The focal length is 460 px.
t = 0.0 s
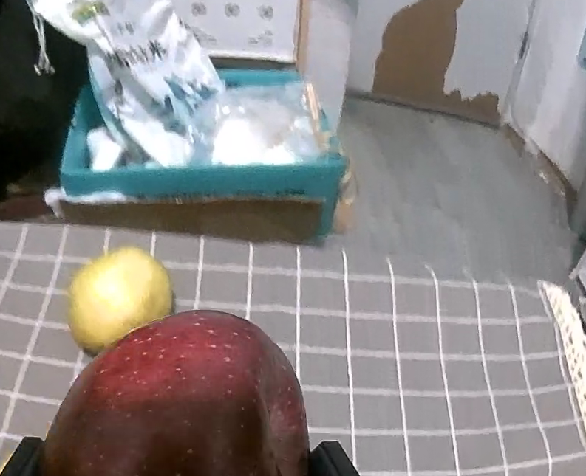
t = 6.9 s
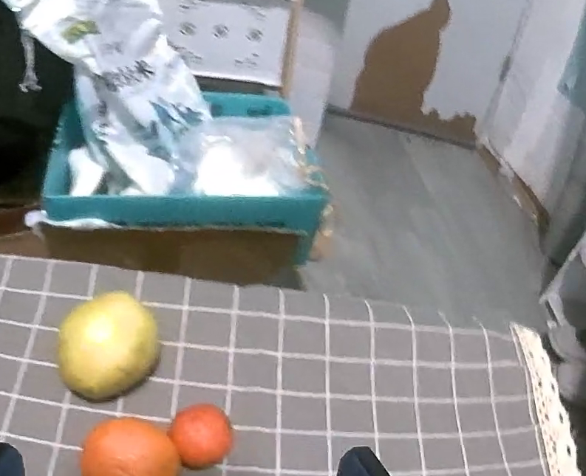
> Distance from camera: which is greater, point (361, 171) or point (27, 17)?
point (361, 171)
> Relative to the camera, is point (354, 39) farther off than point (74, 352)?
yep
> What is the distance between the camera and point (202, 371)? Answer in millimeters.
339 millimeters
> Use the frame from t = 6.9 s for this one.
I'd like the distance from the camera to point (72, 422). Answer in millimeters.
278 millimeters
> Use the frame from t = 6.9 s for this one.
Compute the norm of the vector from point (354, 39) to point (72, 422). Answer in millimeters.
1559 millimeters
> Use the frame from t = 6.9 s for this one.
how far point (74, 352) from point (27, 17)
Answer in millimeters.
407 millimeters
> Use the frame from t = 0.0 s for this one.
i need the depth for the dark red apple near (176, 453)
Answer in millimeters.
76 millimeters
